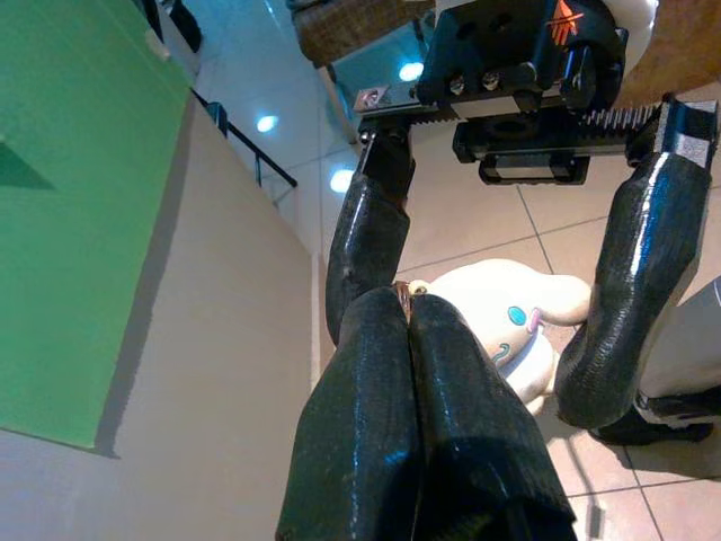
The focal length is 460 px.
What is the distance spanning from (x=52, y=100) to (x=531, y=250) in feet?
2.83

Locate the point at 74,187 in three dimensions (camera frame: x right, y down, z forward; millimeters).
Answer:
(-297, -85, 466)

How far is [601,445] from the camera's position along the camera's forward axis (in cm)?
77.3

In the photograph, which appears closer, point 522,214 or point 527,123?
point 527,123

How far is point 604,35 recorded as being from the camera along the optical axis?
0.367 ft

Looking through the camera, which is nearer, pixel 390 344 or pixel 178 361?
pixel 390 344

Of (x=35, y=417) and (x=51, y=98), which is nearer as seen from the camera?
(x=35, y=417)

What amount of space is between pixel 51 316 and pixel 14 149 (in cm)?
15.5

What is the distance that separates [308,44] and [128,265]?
799 millimetres

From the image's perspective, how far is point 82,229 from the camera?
46.3 centimetres

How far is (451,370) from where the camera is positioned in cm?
6.5

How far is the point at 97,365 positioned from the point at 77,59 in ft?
1.14

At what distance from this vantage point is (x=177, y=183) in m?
0.67

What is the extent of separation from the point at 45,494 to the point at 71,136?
1.124 ft

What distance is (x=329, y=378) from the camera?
2.67 inches

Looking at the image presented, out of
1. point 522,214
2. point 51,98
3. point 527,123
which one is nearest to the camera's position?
point 527,123

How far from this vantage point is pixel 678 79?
3.398ft

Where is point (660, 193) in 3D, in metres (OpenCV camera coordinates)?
(0.068, -0.018, 0.105)

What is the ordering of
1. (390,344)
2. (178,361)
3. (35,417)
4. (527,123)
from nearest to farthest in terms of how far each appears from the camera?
(390,344) < (527,123) < (35,417) < (178,361)

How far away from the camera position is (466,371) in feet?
0.21

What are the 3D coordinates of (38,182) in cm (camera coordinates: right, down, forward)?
(-30.6, -8.4, 42.7)

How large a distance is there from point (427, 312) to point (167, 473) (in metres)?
0.52

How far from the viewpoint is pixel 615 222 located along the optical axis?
0.374ft
